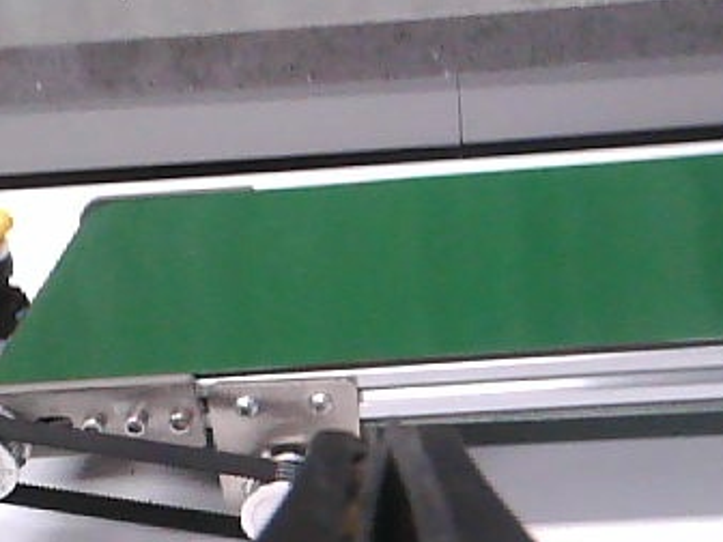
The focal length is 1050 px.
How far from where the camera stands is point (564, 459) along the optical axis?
0.396 metres

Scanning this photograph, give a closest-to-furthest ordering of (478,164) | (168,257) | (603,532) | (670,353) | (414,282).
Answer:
(670,353) → (603,532) → (414,282) → (168,257) → (478,164)

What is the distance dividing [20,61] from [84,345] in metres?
0.328

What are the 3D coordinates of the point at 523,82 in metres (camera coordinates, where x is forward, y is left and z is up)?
(0.639, -0.099, 0.115)

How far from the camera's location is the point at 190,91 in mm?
648

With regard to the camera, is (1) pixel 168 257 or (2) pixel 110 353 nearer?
(2) pixel 110 353

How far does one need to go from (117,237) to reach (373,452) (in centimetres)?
35.5

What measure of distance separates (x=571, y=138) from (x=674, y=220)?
0.260m

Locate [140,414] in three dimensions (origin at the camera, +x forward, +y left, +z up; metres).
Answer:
(0.346, 0.072, -0.047)

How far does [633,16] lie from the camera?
1.990 feet

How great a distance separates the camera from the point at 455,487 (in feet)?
0.334

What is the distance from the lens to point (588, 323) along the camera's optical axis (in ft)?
1.151

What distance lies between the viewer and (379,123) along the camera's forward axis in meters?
0.658

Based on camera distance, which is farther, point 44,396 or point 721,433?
point 721,433

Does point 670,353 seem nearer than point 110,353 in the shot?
Yes

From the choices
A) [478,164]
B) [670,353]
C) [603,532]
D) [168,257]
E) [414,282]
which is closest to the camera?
[670,353]

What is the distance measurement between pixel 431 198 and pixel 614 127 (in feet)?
0.810

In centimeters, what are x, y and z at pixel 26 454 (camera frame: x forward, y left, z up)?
(33.7, 10.5, -5.8)

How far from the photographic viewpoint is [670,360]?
1.098 feet

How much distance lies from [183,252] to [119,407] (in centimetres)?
9.9

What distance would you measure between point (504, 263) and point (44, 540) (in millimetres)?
196

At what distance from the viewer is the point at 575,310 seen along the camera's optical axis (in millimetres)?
359

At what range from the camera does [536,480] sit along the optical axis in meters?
0.387
